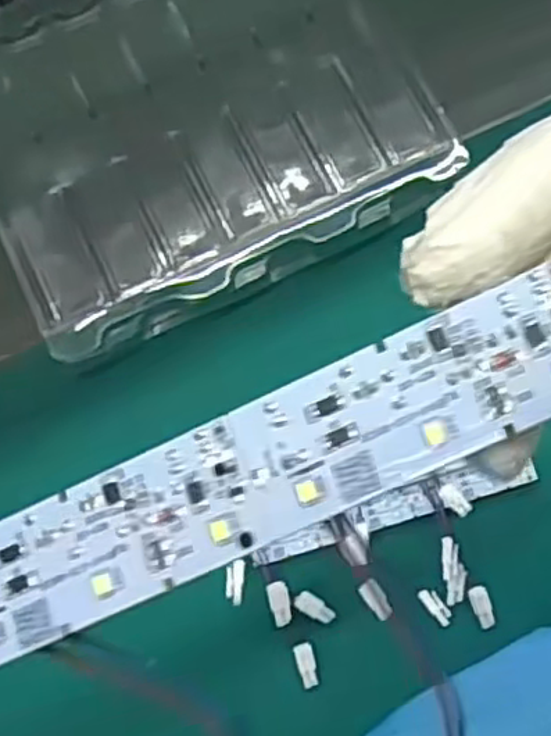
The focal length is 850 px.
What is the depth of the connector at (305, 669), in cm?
53.8
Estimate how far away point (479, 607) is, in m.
0.548
